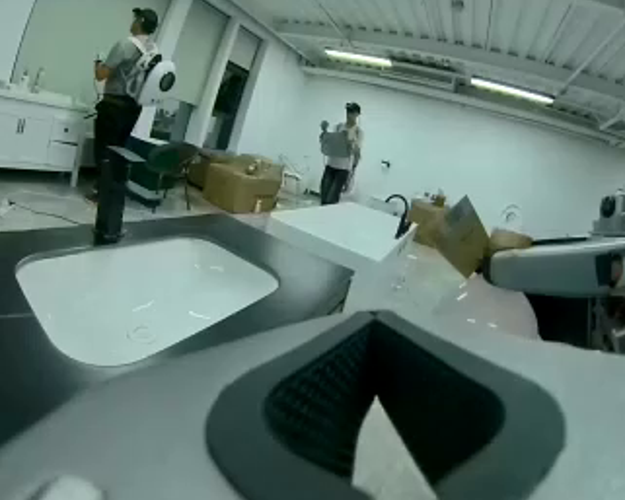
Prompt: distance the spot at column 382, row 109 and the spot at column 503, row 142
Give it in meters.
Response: 2.178 m

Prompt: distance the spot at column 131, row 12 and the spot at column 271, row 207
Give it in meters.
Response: 2.970 m

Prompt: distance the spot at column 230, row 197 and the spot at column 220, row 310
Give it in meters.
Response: 3.048 m

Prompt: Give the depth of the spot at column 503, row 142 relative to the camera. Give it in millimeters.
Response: 3919 mm

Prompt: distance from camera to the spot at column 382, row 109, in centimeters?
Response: 456.0 cm

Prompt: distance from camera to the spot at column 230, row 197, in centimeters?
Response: 339.6 cm

